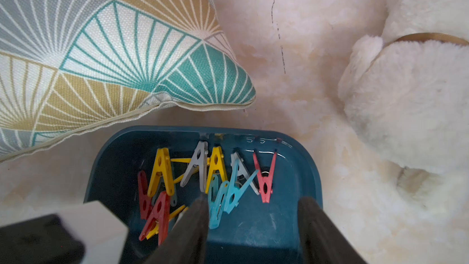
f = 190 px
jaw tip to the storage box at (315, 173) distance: 4.1 inches
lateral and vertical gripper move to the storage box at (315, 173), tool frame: right 2.4 inches, down 1.8 inches
